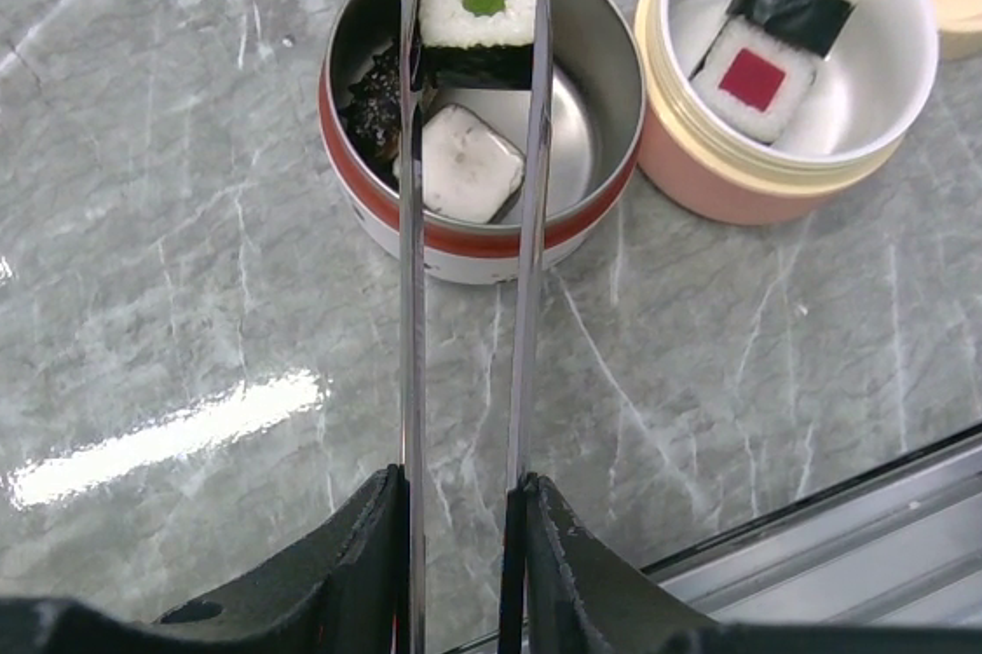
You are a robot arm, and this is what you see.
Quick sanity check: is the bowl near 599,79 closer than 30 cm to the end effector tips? yes
